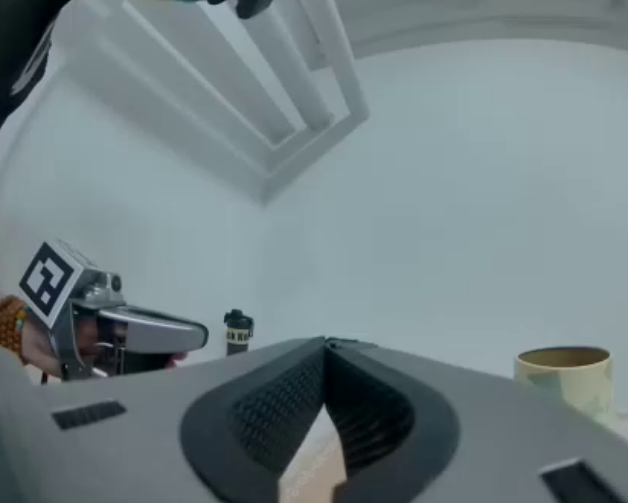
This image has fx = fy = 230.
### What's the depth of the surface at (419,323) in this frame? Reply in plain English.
The estimated depth of the surface at (419,323) from the camera is 723 millimeters.

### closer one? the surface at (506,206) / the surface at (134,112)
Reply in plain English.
In the depth comparison of the surface at (506,206) and the surface at (134,112), the closer one is the surface at (134,112).

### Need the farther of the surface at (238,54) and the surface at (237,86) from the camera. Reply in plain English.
For the surface at (238,54) versus the surface at (237,86), the deeper object is the surface at (237,86).

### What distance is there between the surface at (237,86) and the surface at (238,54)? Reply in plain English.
From the surface at (237,86) to the surface at (238,54) it is 147 millimeters.

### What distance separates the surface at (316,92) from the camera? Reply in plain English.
From the lens, the surface at (316,92) is about 846 millimeters away.

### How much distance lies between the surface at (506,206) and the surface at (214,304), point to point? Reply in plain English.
The distance of the surface at (506,206) from the surface at (214,304) is about 1152 millimeters.

